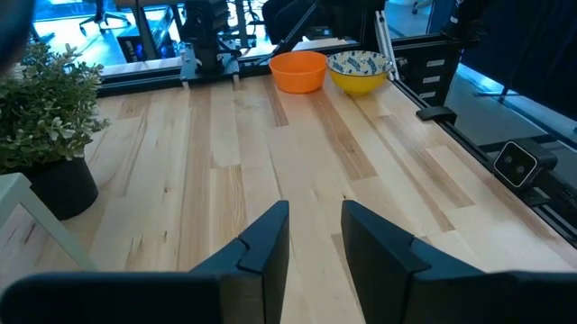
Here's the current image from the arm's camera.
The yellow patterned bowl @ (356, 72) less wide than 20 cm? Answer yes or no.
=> yes
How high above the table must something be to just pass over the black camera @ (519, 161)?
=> roughly 5.4 cm
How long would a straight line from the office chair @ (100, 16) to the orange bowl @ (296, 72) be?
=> roughly 416.1 cm
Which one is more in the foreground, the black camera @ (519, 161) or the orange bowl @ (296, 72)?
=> the black camera
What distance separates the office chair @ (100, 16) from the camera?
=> roughly 361.4 cm
